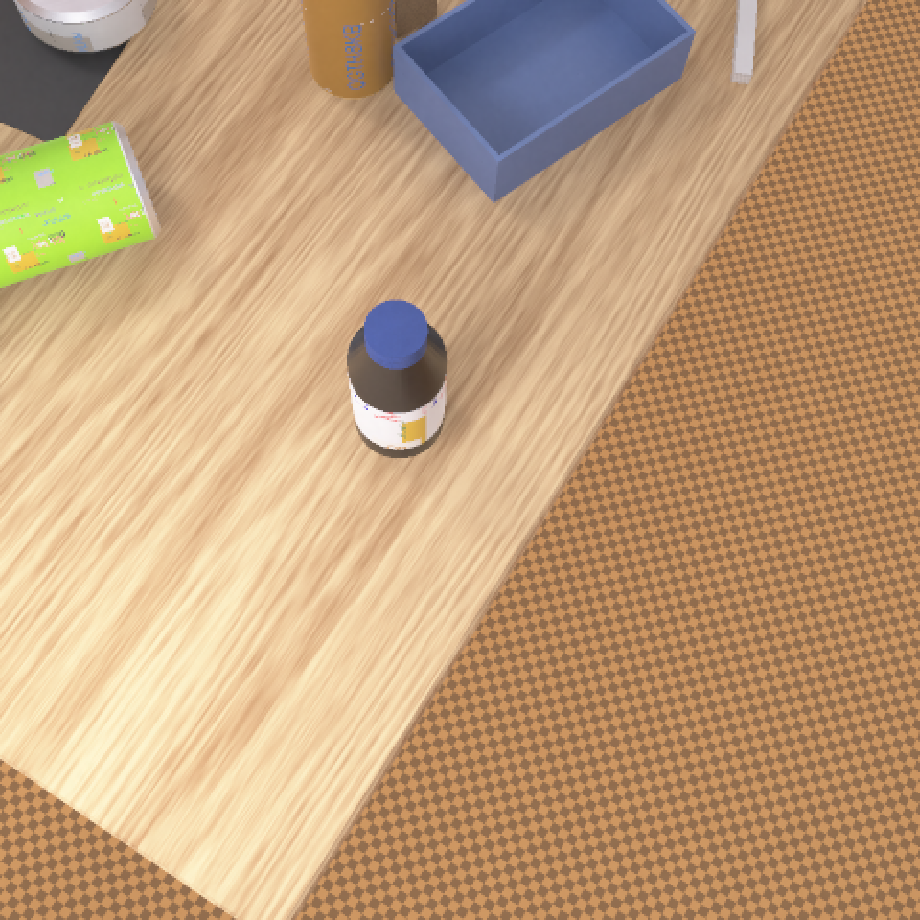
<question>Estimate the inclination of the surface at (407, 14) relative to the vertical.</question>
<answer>0 degrees</answer>
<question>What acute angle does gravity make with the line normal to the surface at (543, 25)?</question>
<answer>0 degrees</answer>
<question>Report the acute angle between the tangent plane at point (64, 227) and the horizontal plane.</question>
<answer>56 degrees</answer>
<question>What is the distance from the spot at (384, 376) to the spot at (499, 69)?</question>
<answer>26.7 cm</answer>
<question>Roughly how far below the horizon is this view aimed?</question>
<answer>70 degrees</answer>
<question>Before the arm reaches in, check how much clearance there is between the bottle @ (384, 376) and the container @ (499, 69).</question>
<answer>12.1 cm</answer>
